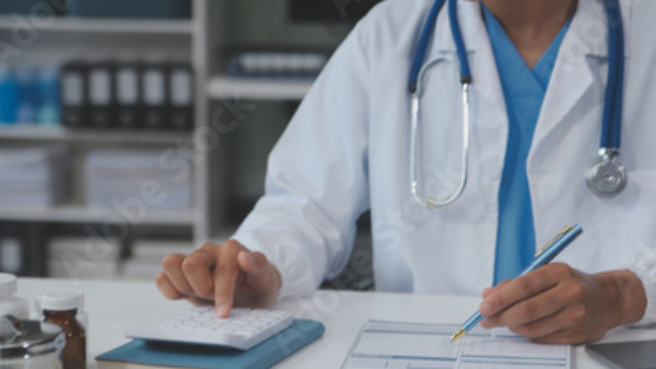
Which is further into the scene, point (583, 32) or the teal notebook @ (208, 358)?
point (583, 32)
Distance from camera: which is greater, point (281, 329) or point (522, 82)?
point (522, 82)
What's the camera's distance to the white calculator @ (216, 328) in metres? Number only.
1.38
What distance separates point (176, 348) from the camera in metres? Number only.
1.37
